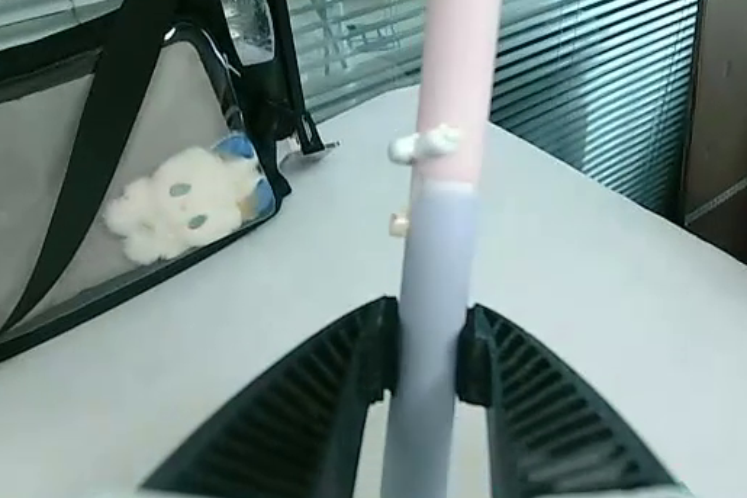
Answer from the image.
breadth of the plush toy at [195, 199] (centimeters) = 8
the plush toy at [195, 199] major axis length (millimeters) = 125
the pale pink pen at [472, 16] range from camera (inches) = 5
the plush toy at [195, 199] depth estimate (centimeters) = 56
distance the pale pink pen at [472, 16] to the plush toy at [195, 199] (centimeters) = 50
